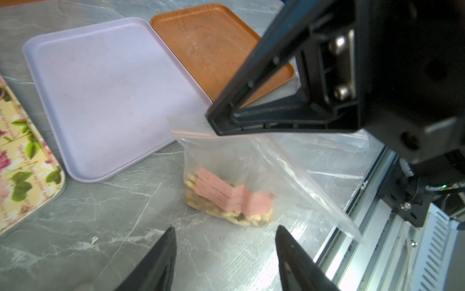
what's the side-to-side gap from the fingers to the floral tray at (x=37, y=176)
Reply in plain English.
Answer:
In the left-right direction, the floral tray at (x=37, y=176) is displaced from the claw by 24.1 cm left.
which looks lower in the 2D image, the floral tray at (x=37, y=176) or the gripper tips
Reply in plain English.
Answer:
The gripper tips are lower in the 2D image.
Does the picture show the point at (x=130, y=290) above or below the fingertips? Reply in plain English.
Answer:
In the picture, the point at (x=130, y=290) is below the fingertips.
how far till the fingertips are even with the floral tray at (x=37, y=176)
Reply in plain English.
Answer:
Looking down the gripper's axis, the fingertips are behind the floral tray at (x=37, y=176) by 10.3 cm.
